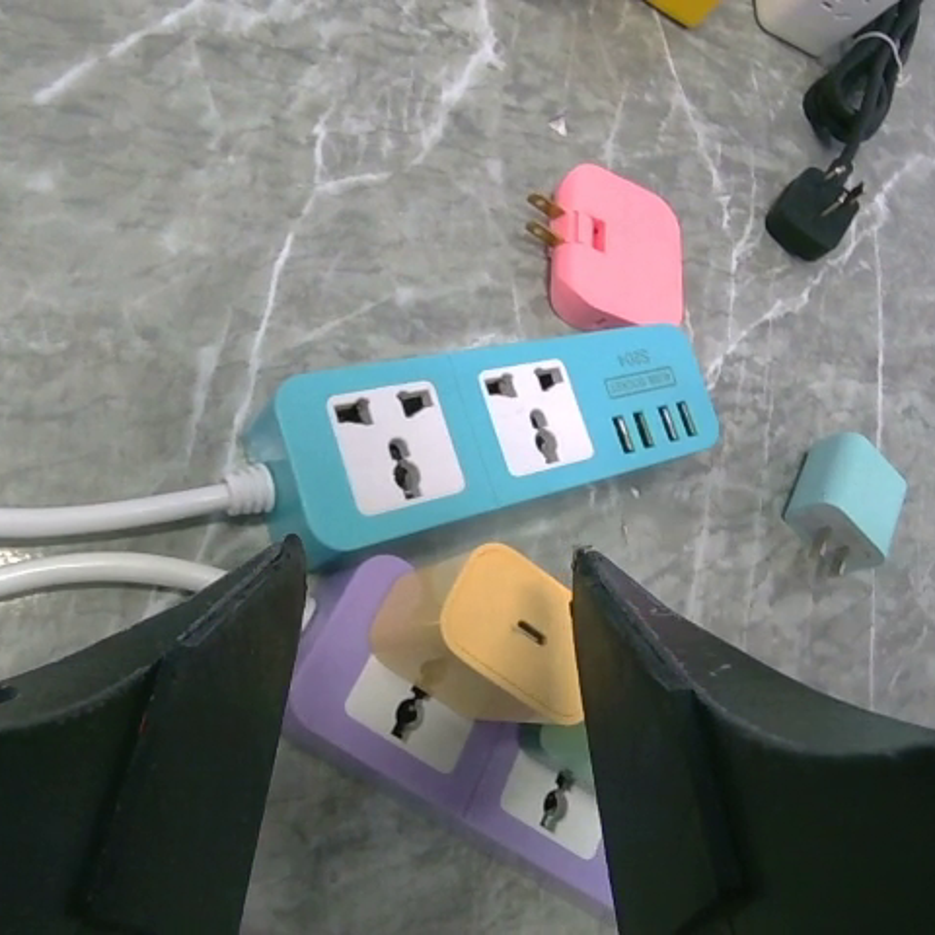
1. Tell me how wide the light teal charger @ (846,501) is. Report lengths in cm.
5.0 centimetres
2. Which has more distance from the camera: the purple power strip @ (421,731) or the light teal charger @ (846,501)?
the light teal charger
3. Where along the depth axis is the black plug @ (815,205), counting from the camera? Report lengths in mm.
362 millimetres
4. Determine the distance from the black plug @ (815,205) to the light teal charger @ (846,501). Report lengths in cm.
15.1 centimetres
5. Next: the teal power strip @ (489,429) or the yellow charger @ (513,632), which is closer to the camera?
the yellow charger
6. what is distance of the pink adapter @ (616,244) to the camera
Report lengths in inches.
11.6 inches
